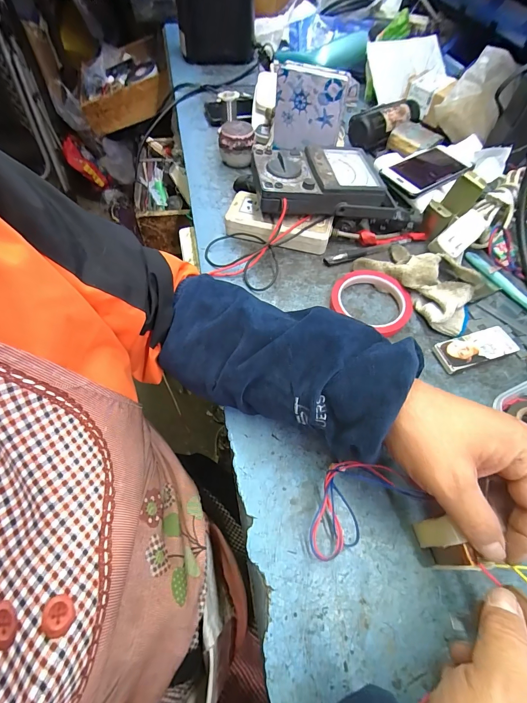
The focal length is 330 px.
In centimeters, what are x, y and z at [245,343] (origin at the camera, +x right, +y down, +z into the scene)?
(-1.5, -0.7, 27.7)

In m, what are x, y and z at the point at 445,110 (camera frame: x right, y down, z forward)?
(0.307, -0.404, 0.565)

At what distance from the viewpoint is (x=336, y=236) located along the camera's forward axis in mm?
483

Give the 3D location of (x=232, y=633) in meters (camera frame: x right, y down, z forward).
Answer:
(-0.035, 0.317, 0.355)

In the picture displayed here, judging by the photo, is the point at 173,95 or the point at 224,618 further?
the point at 173,95

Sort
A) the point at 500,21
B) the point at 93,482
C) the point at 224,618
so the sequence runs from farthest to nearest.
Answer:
the point at 500,21
the point at 224,618
the point at 93,482

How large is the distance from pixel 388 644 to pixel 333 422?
0.172 meters

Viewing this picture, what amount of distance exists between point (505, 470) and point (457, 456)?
34 millimetres

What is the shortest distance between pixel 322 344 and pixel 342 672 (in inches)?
9.34

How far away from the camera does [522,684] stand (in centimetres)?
16.8

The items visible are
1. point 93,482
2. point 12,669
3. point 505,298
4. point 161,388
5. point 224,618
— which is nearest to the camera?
point 12,669

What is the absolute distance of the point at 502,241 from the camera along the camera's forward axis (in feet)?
1.571

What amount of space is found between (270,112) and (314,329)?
0.552 metres

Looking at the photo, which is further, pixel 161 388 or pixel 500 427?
pixel 161 388

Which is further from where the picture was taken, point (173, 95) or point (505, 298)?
point (173, 95)

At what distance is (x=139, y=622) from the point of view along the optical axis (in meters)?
0.246

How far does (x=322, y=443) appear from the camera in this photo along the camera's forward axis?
1.055ft

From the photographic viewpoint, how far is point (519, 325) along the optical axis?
414 millimetres

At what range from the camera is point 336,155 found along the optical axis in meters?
0.486

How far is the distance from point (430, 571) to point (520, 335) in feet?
0.990

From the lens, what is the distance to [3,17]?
1.252 meters

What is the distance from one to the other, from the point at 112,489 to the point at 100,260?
166 millimetres

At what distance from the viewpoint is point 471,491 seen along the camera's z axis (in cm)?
20.2
